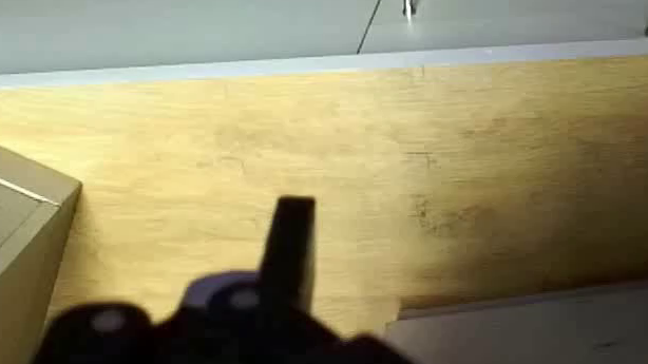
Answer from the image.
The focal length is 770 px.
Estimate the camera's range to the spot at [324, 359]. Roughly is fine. approximately 0.10 m
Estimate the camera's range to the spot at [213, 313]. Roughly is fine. approximately 0.11 m
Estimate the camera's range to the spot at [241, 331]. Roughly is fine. approximately 0.11 m
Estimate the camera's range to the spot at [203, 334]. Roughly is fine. approximately 0.11 m
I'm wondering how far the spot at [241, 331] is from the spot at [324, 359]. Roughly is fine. approximately 0.02 m
